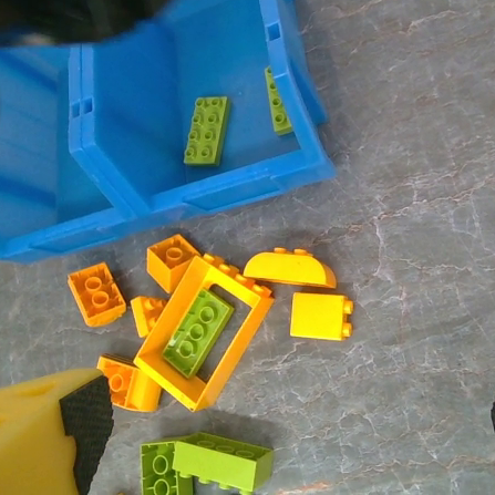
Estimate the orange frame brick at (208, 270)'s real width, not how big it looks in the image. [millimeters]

70 mm

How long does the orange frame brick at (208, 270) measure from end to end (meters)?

0.10 m

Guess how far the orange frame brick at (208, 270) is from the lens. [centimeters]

34 cm

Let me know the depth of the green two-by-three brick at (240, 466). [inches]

11 in

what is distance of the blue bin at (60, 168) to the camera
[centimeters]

45 cm

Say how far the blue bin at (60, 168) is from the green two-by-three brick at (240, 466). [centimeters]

34 cm

